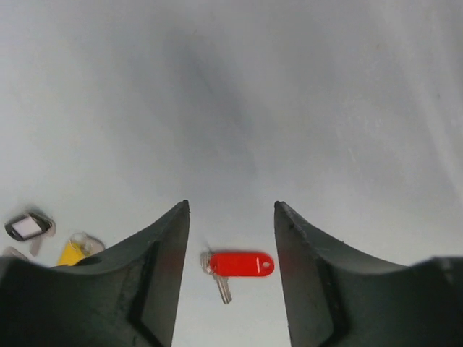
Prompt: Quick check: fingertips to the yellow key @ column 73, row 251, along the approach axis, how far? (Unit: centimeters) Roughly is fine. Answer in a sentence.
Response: For the fingertips to be even with the yellow key @ column 73, row 251, the arm must advance 2 cm.

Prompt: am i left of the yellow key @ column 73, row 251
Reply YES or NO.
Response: NO.

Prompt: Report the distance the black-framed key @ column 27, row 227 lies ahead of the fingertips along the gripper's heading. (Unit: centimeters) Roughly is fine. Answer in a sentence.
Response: The forward distance from the fingertips along the approach axis to the black-framed key @ column 27, row 227 is 3 cm.

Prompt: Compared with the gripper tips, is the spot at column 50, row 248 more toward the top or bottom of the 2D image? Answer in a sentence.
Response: The spot at column 50, row 248 is closer to the bottom edge than the gripper tips.

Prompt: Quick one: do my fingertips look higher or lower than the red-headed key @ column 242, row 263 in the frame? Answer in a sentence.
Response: The fingertips are higher in the frame.

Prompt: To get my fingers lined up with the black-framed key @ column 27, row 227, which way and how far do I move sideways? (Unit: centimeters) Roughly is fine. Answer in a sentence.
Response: The lateral shift required before the jaws line up with the black-framed key @ column 27, row 227 is 17 cm to the left.

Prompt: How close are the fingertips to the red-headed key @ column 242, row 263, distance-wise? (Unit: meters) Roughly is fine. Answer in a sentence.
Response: The gap between the jaw tips and the red-headed key @ column 242, row 263 is about 0.08 m.

